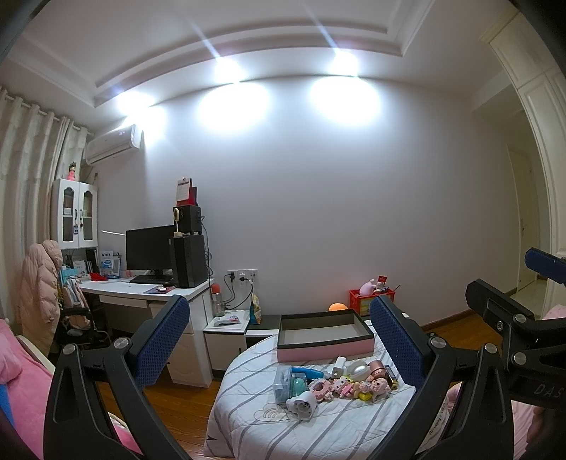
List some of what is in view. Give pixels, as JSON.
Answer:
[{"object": "round table", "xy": [248, 425]}]

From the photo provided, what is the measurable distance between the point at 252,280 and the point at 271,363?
1.178 meters

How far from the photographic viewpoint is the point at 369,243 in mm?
1666

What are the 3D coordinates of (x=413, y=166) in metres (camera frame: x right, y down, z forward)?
(1.246, -0.606, 1.650)

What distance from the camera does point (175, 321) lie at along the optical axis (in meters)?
0.094

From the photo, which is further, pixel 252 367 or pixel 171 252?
pixel 171 252

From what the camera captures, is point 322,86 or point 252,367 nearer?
point 252,367

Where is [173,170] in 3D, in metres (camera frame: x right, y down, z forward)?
(-0.939, -0.567, 1.761)

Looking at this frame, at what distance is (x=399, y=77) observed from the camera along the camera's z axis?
1.561 meters

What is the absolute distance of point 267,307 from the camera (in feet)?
5.574

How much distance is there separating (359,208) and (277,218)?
2.218 ft

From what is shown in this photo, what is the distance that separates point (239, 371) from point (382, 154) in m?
1.878

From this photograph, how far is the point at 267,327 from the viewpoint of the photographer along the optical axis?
1.446 m

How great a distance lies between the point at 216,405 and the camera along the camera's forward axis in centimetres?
36.3

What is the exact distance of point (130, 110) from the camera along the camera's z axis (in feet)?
5.766

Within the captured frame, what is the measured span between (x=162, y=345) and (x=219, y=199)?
68.25 inches

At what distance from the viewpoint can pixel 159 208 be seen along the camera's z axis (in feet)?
5.795
